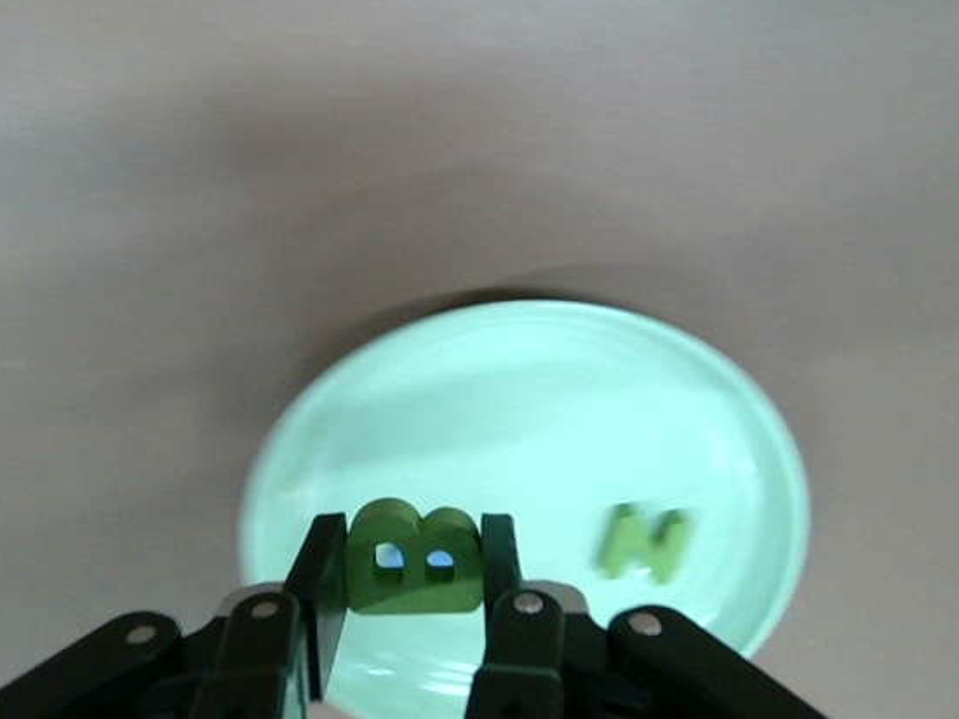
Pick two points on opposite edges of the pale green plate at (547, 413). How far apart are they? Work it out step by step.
Real size ≈ 18.2 cm
Edge pixels: (279, 423), (806, 499)
Apparent size = √((806 − 279)² + (499 − 423)²) = 532 px
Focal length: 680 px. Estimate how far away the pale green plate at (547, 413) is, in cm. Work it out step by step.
Depth = focal length × real size ÷ apparent size = 680 × 18.2 ÷ 532 = 23.3 cm
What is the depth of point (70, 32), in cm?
20.2
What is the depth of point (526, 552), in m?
0.27
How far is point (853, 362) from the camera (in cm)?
24.2
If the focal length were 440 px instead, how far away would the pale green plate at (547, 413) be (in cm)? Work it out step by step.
Depth = focal length × real size ÷ apparent size = 440 × 18.2 ÷ 532 = 15.1 cm
